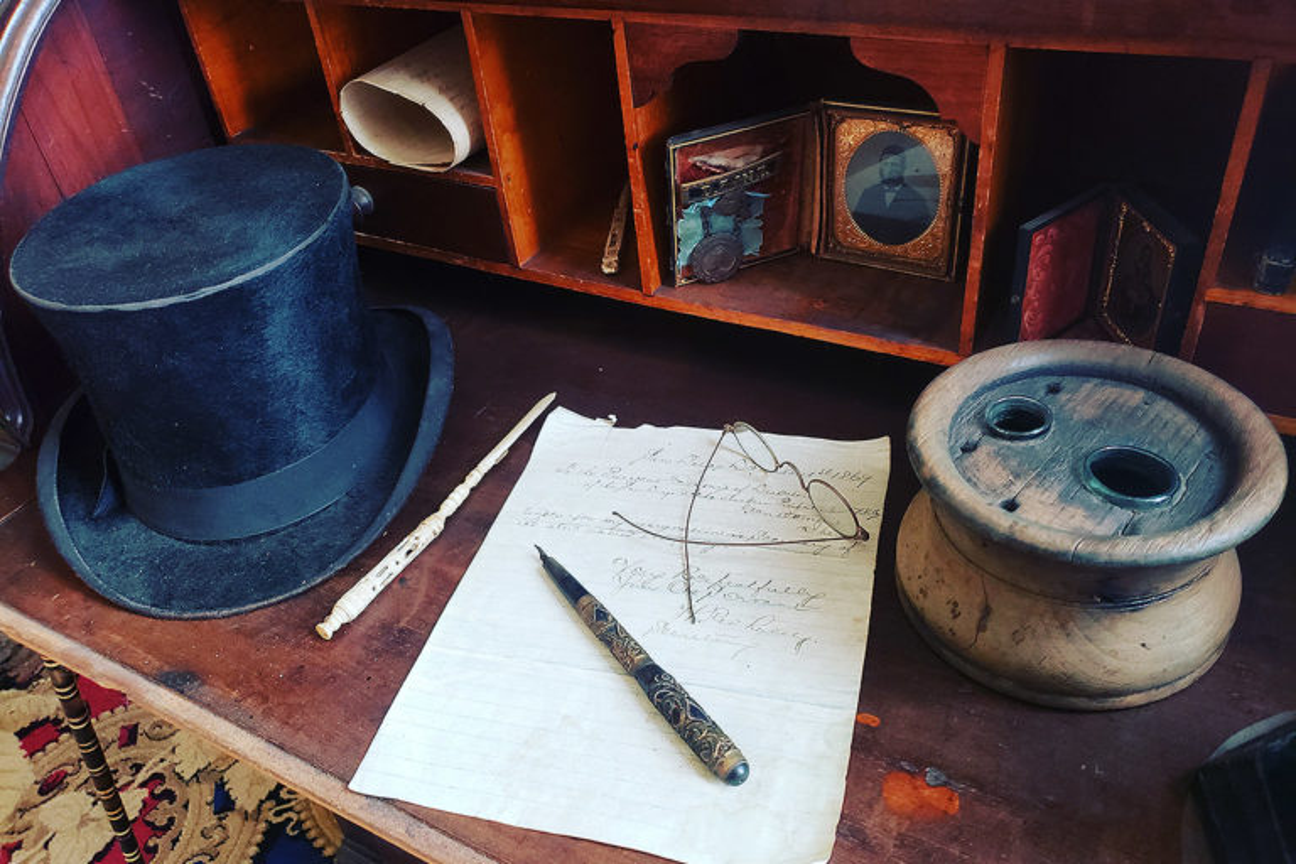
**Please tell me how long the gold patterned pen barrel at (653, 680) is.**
Approximately 128 mm.

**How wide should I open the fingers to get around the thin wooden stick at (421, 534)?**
Approximately 9 mm.

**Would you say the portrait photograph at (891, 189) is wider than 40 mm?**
Yes.

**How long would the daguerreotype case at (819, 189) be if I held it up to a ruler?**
Approximately 148 mm.

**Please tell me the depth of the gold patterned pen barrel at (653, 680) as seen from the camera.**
Approximately 617 mm.

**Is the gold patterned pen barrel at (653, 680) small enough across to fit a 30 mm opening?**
Yes.

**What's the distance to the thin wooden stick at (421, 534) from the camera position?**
Approximately 705 mm.

